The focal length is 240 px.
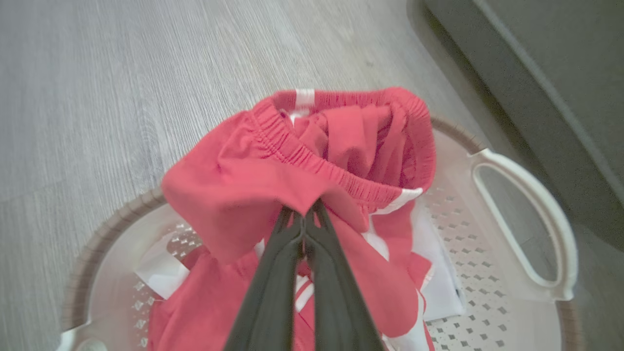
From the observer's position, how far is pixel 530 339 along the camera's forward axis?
162mm

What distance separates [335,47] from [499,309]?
15.53 inches

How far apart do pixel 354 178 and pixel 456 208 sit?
0.132m

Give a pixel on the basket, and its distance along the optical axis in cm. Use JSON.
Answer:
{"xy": [488, 302], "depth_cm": 20.2}

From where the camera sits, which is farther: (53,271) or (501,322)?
(53,271)

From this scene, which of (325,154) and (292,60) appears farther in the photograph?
(292,60)

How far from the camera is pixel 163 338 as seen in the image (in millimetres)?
159

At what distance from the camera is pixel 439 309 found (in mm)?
235

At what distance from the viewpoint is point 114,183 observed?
29.4 cm

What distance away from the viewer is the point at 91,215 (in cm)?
28.0

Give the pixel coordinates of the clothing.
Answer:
(243, 185)

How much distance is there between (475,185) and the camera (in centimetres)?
18.9

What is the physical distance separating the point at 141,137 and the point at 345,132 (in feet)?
0.973

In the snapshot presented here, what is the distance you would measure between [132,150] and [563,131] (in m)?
0.524

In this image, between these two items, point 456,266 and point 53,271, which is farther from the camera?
point 53,271

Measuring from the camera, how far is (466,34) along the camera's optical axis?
0.325 meters

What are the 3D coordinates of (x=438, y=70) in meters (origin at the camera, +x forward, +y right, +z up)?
(0.399, 0.219, 0.164)

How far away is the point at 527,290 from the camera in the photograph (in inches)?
6.67

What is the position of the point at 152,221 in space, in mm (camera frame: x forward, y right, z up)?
(151, -101, -35)
